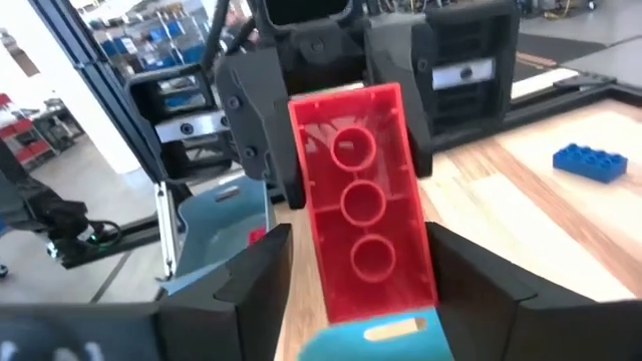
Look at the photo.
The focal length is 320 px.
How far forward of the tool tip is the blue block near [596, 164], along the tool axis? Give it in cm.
26.1cm forward.
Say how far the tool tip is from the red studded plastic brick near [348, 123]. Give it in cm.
It measures 3.9cm.
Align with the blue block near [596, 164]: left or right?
Easy: right.
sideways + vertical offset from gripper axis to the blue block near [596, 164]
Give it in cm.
It's 30.4cm right and 5.4cm down in the gripper's frame.
